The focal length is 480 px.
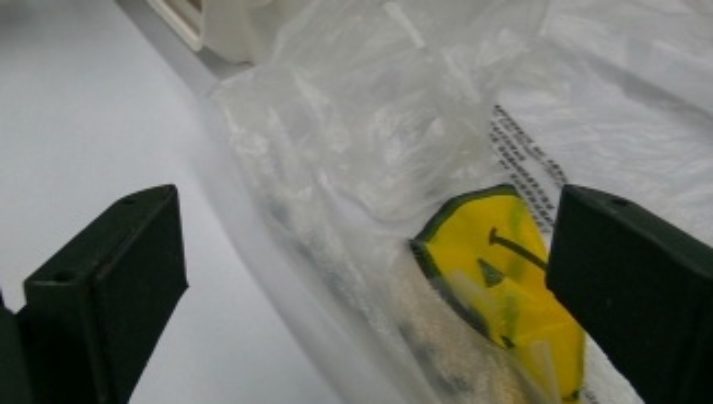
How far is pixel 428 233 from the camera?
7.12 inches

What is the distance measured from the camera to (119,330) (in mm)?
70

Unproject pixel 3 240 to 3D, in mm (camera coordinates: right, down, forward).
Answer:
(-165, 18, 211)

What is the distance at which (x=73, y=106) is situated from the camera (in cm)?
27.0

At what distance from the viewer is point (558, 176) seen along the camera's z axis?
22.5 cm

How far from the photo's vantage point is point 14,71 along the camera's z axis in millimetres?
295

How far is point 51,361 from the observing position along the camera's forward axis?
0.065 meters

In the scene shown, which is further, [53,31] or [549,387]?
[53,31]

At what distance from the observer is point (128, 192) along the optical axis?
0.745 ft

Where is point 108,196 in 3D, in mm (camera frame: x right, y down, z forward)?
(-122, -3, 225)

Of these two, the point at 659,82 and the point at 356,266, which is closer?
the point at 356,266

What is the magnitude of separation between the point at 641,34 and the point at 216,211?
0.223 m

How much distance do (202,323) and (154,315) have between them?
4.27 inches

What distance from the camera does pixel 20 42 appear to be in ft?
1.035

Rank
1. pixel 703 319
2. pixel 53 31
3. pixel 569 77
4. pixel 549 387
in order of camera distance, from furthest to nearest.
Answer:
pixel 53 31, pixel 569 77, pixel 549 387, pixel 703 319

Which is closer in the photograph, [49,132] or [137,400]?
[137,400]

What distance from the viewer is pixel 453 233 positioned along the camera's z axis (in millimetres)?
179

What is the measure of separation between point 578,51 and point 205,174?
20.8cm

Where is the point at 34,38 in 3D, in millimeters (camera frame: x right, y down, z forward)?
(-229, -116, 319)

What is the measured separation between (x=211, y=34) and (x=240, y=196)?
9.7cm

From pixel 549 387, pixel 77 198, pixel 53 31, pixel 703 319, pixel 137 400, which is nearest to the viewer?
pixel 703 319

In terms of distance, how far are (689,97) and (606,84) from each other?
0.037 meters

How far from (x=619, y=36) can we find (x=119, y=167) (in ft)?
0.861
